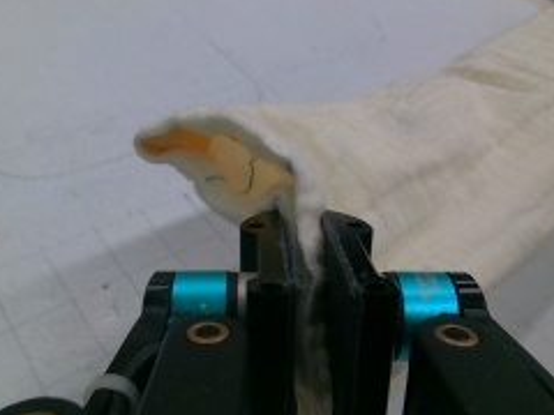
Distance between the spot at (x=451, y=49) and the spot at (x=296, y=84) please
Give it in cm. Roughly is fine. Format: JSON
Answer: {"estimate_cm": 14}
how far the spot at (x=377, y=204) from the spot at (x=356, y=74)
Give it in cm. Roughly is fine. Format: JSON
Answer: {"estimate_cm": 19}
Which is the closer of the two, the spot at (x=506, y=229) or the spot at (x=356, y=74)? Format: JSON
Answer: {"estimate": "spot at (x=506, y=229)"}
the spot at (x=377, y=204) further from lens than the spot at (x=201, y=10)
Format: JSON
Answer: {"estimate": false}
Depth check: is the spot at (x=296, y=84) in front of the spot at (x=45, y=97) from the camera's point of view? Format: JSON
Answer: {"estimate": false}
